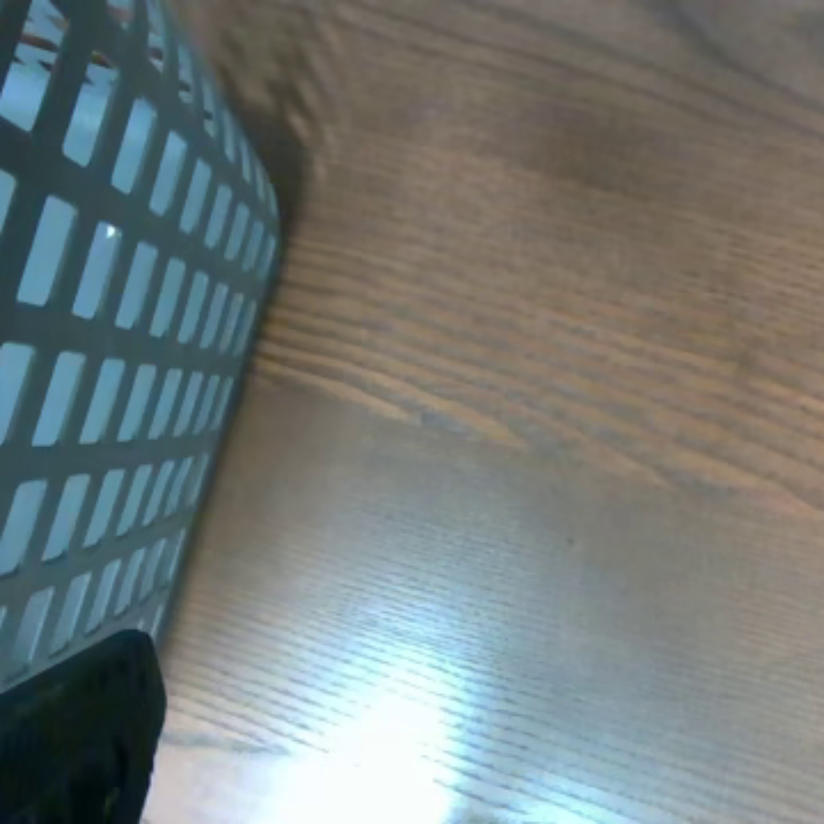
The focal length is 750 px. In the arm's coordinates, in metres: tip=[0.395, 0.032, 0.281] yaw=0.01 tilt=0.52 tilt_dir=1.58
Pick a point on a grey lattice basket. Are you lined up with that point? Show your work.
Grey lattice basket: pixel (17, 317)
Spot straight below the gripper: (509, 515)
Offset right in the picture ≈ -0.118 m
Offset up in the picture ≈ 0.061 m
Picture right, in the arm's axes = (cos(yaw), sin(yaw)) = (cos(0.01), sin(0.01)) = (1.000, 0.010)
Picture up, in the arm's axes = (-sin(yaw), cos(yaw)) = (-0.010, 1.000)
Move = offset right × picture right + offset up × picture up = -0.118 × (1.000, 0.010) + 0.061 × (-0.010, 1.000) = (-0.119, 0.060) m
New position = tip + move = (0.395, 0.032) + (-0.119, 0.060) = (0.276, 0.092) m
Length of the move = √((-0.119)² + 0.060²) = 0.133 m
Lined up (within 0.02 m)? 0.133 ≥ 0.02, so no
